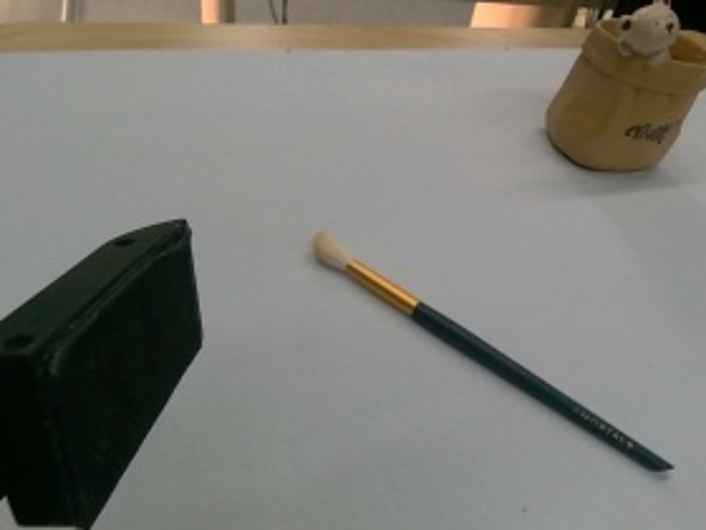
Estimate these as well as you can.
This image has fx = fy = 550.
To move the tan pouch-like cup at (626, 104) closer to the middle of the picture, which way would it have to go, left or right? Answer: Left
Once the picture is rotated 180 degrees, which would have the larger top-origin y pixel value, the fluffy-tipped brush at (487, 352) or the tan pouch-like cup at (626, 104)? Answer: The tan pouch-like cup
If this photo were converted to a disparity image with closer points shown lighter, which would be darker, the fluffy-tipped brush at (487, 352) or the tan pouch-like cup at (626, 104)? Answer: The tan pouch-like cup
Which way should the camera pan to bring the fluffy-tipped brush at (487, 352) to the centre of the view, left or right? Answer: Right
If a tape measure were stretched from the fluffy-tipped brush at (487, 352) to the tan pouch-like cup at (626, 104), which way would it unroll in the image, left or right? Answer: Right
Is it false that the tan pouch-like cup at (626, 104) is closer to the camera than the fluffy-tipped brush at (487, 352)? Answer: Yes
